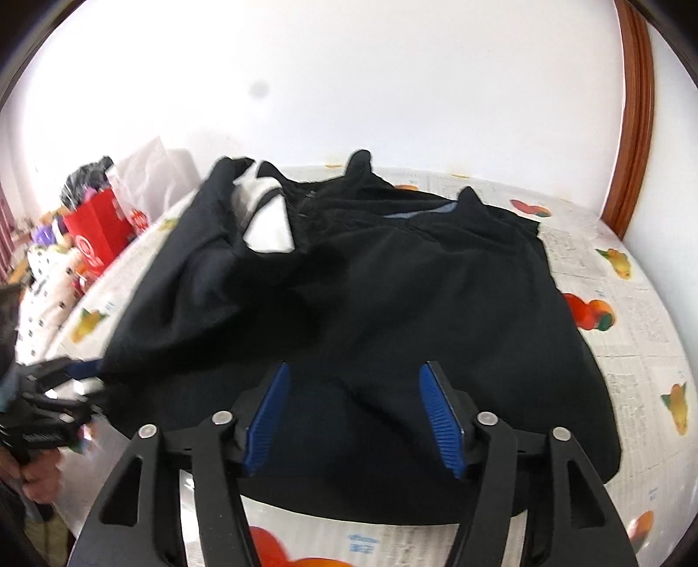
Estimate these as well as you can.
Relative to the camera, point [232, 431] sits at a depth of six centimetres.
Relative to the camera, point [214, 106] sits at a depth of forty-four centimetres.
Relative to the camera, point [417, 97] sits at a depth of forty centimetres.
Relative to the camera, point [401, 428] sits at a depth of thirteen centimetres.
